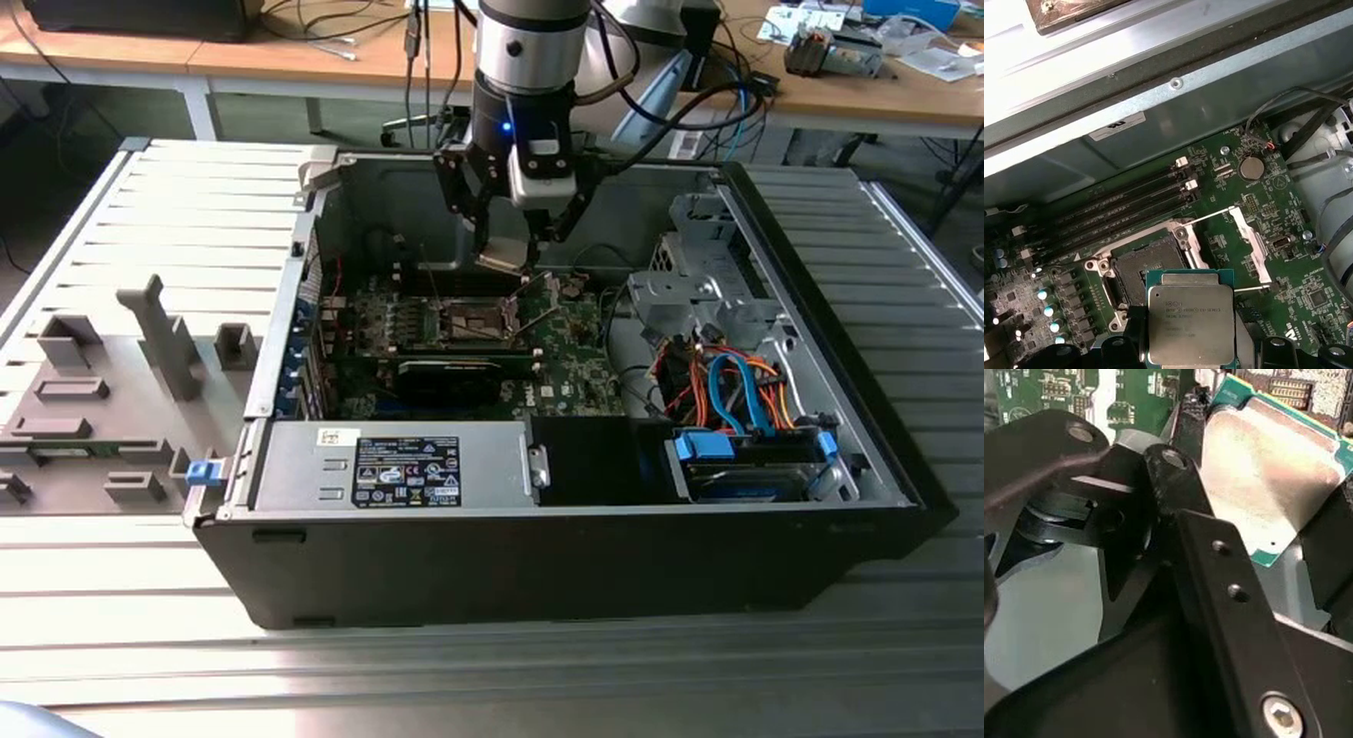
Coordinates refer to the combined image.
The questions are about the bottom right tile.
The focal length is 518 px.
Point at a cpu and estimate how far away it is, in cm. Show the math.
Location: (1273, 466)
Endpoints: (1210, 415), (1317, 511)
Apparent size = √((1317 − 1210)² + (511 − 415)²) = 144 px
Physical size ≈ 4.2 cm
Distance from the camera = focal length × physical size / apparent size = 518 × 4.2 / 144 = 15.1 cm
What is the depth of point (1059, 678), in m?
0.064
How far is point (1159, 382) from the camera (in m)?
0.249
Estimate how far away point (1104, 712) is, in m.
0.063
